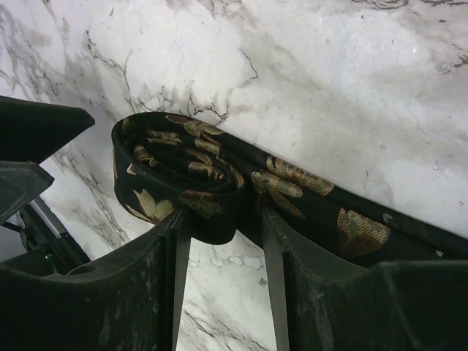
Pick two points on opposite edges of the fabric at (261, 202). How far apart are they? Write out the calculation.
Actual size ≈ 14.7 cm
Edges: (113, 149), (420, 259)
Size in pixels = √((420 − 113)² + (259 − 149)²) = 326 px
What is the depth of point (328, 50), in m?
0.121
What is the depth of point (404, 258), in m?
0.110
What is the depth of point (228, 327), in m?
0.200
